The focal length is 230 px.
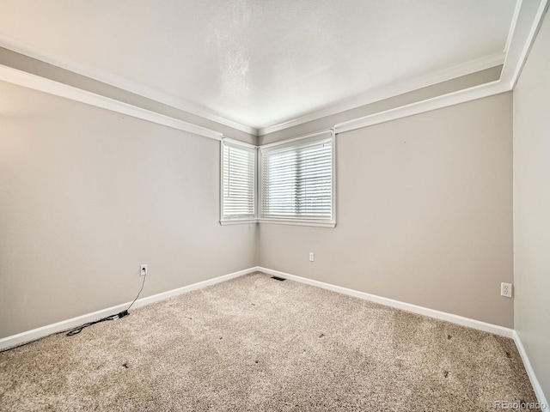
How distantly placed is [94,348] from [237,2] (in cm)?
285

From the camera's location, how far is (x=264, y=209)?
4.16 meters

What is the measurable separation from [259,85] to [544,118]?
2368mm

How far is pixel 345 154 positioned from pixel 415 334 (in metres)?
2.14

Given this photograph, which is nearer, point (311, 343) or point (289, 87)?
point (311, 343)

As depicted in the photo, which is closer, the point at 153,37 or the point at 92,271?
the point at 153,37

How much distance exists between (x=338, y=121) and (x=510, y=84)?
5.47 feet

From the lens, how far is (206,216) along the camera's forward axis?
345 cm

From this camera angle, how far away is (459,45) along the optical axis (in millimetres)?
1997

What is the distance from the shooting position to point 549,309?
1.26m

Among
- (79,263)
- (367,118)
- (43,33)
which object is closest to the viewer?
(43,33)

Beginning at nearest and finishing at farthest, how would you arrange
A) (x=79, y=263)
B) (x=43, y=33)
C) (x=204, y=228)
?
(x=43, y=33) < (x=79, y=263) < (x=204, y=228)

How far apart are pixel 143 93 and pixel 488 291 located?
164 inches

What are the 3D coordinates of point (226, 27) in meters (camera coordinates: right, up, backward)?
(-0.38, 1.38, -1.80)

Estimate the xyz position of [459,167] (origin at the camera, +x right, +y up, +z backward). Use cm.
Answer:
(181, 38, -229)

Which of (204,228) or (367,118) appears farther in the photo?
(204,228)

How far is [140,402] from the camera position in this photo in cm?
138

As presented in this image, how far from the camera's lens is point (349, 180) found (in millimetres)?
3096

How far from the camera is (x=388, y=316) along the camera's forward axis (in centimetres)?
248

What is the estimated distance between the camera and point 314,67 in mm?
2320

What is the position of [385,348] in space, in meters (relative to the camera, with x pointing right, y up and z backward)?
(0.90, -1.17, -1.90)

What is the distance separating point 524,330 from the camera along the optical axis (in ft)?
5.66

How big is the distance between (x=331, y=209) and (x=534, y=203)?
6.41ft
